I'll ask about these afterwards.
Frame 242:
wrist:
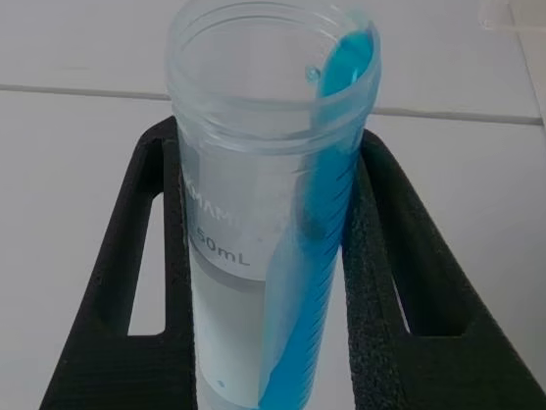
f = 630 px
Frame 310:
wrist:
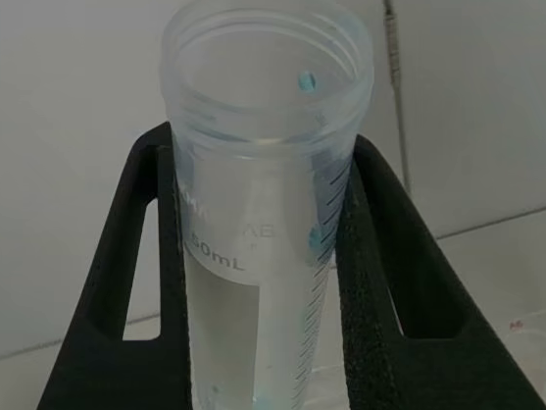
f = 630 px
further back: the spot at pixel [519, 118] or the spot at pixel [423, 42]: The spot at pixel [519, 118].
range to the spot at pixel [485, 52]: 315 mm.
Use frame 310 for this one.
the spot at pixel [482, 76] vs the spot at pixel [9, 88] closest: The spot at pixel [9, 88].
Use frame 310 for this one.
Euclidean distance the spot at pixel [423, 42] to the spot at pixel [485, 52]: 34 mm.
